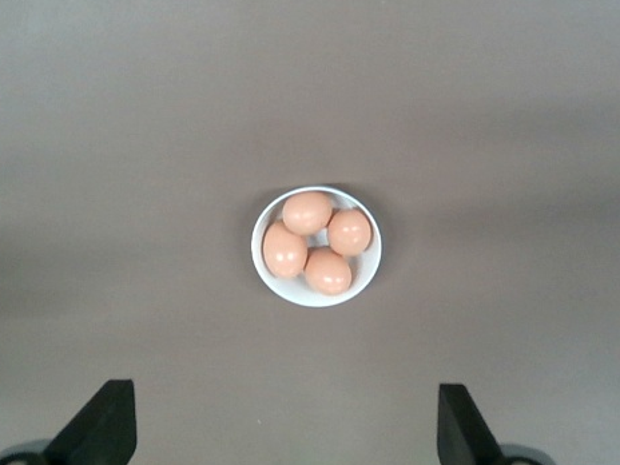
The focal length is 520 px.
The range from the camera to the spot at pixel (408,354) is 56.8 cm.
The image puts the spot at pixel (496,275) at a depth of 52.8 cm.
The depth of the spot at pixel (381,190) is 49.8 cm.
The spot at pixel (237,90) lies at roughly 46.9 cm from the camera.
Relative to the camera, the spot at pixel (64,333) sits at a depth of 57.8 cm.
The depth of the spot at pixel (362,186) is 49.8 cm.
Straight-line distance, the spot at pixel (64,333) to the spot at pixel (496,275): 46.8 cm.
